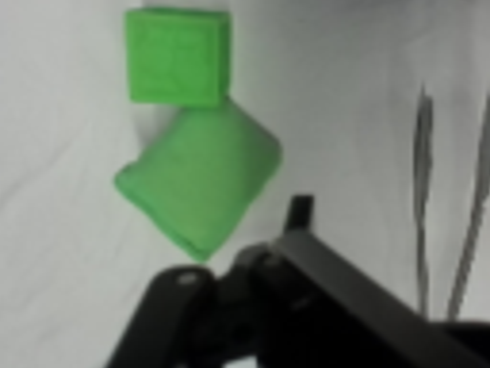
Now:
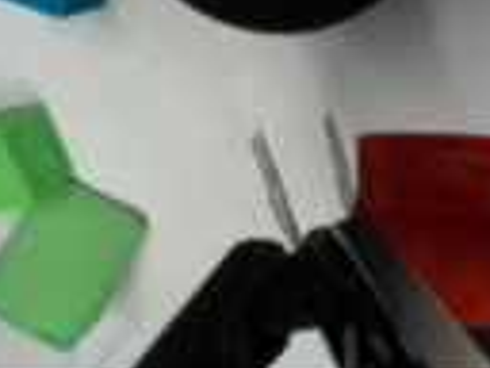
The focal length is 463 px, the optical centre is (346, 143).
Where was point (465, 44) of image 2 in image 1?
out of view
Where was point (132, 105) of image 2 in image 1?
[315, 39]
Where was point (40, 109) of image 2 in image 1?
[228, 19]
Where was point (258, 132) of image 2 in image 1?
[424, 95]
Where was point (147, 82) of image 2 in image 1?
[339, 22]
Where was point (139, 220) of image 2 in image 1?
[278, 151]
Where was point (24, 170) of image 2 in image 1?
[218, 70]
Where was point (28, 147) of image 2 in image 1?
[222, 50]
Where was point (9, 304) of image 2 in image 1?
[157, 201]
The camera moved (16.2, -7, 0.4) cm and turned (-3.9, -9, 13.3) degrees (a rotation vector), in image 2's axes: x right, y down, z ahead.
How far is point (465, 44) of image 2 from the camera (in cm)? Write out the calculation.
In image 1: out of view, so can't triangulate
Depth ≈ 31.0 cm
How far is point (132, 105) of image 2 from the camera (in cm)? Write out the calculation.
In image 1: (315, 39)
Lens distortion: small
Without the rotation = (315, 39) rotated by (3.9, 9, -13.3) degrees = (360, 8)
Parallax in x = 360 - 132 = 228 px
Pixels from centre = 360 - 346 = 14 px
Depth = (focal length * move right - pixels from centre * move ahead) / parallax = (463 * 16.2 - 14 * 0.4) / 228 = (7500.6 - 5.6) / 228 = 7495 / 228 = 32.9 cm
